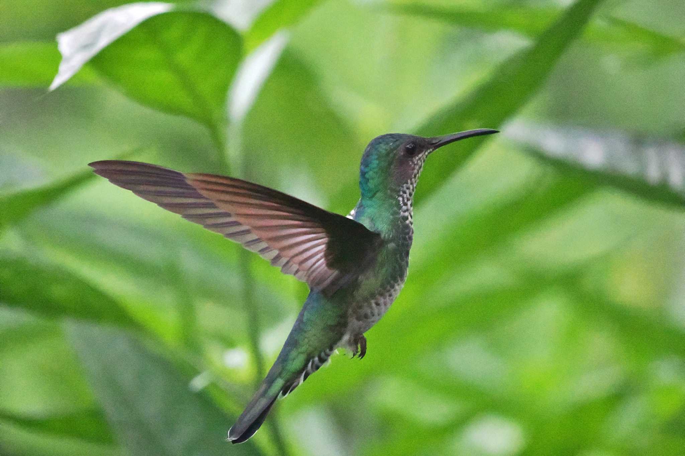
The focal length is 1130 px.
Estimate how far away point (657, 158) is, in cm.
39.8
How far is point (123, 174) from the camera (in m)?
0.225
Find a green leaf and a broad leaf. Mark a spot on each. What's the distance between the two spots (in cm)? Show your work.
Green leaf: pixel (159, 57), depth ≈ 32.0 cm
Broad leaf: pixel (149, 399), depth ≈ 38.8 cm
Gap in the image plane ≈ 10.8 cm
Depth gap = 38.8 − 32.0 = 6.8 cm
Distance = √(gap in the image plane² + depth gap²) = √(10.8² + 6.8²) = 12.8 cm
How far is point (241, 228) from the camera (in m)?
0.253
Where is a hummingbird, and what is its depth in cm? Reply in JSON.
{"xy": [308, 249], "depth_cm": 27.0}
